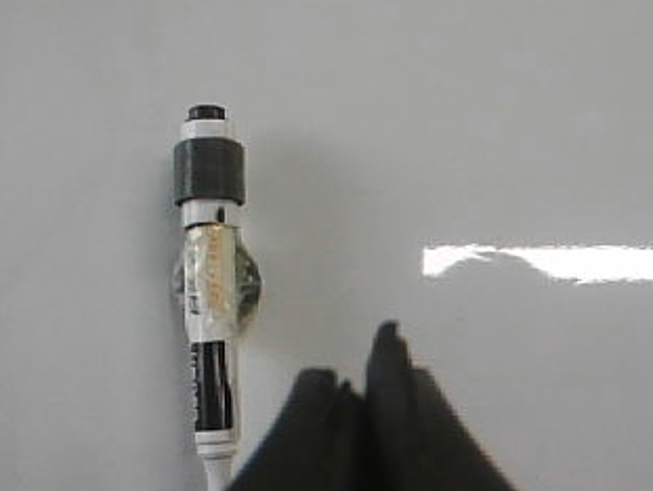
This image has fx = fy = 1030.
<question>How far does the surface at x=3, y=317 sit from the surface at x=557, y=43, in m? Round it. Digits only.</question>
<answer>0.23</answer>
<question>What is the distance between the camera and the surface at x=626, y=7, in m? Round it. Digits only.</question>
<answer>0.38</answer>
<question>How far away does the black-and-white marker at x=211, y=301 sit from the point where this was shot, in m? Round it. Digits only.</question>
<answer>0.35</answer>
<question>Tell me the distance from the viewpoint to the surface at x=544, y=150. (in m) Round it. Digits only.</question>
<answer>0.37</answer>
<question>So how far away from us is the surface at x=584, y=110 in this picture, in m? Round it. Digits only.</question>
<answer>0.38</answer>
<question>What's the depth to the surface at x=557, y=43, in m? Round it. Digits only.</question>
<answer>0.38</answer>
